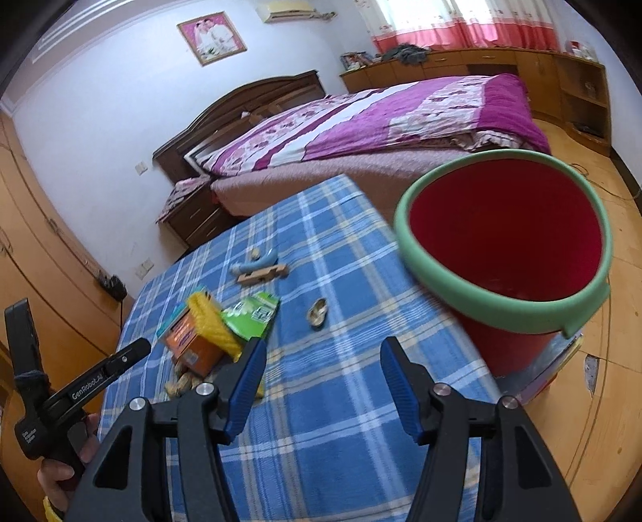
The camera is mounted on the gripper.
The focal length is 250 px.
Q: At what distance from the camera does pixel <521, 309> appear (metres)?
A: 0.127 metres, roughly.
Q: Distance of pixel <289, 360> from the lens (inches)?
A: 8.3 inches, roughly.
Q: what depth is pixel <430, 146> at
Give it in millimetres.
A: About 580 millimetres from the camera.
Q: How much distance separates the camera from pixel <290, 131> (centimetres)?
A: I'd estimate 156.3 centimetres.
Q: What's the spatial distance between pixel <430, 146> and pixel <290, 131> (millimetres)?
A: They're about 1320 millimetres apart.
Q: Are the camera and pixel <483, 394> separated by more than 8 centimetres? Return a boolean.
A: true
